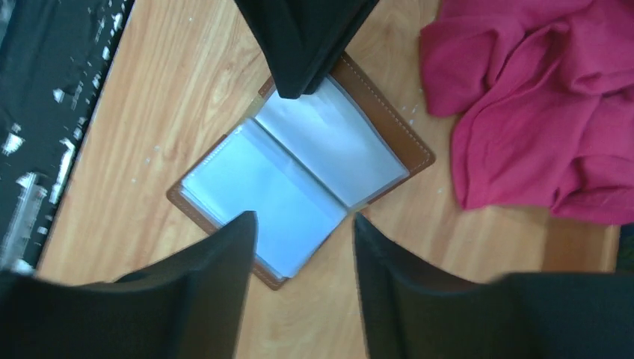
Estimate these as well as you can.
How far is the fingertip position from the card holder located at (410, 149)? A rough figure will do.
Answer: About 8 centimetres.
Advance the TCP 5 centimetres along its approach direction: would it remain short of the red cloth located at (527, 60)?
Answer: Yes
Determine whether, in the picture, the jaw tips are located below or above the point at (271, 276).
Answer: Above.
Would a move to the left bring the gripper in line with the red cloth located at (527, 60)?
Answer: No
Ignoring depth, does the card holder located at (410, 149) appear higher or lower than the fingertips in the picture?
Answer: Higher.
